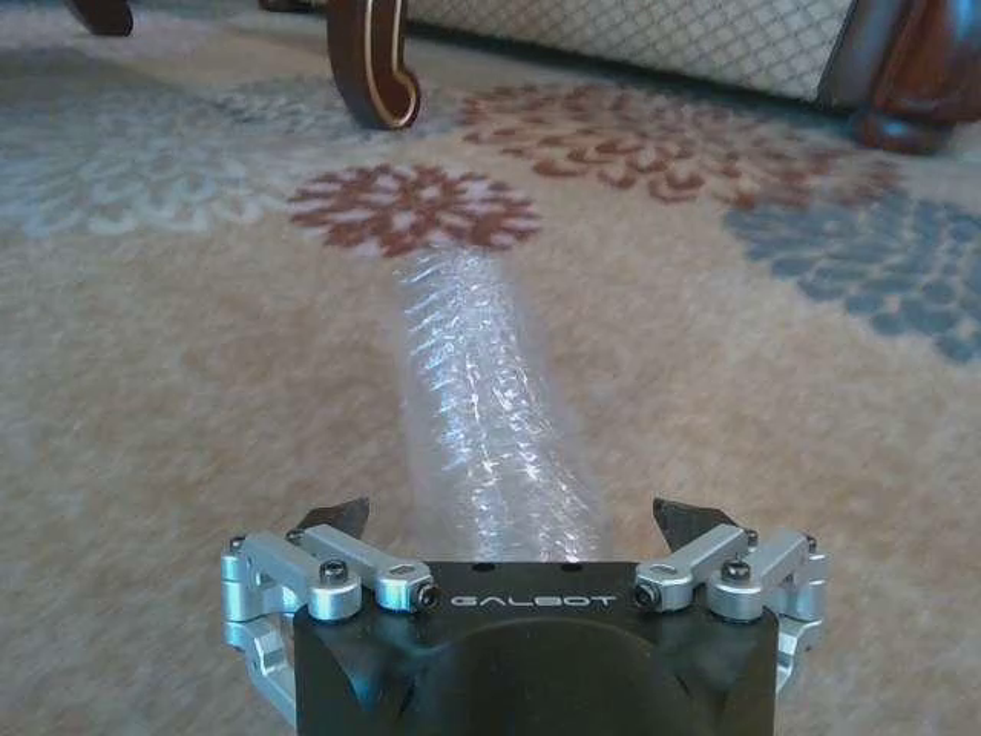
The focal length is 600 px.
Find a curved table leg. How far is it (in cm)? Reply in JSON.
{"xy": [376, 69], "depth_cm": 65.6}
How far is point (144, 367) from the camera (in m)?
0.324
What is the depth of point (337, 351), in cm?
35.2
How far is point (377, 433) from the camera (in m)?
0.300
